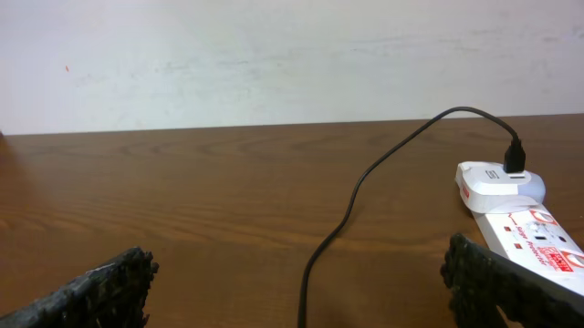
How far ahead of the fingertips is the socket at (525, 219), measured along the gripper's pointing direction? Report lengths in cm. Approximately 17.0 centimeters
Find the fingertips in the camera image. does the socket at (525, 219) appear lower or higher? Higher
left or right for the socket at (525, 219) Right
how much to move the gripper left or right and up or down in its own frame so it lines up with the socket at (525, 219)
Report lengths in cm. Right: 23.2 centimeters, down: 10.0 centimeters
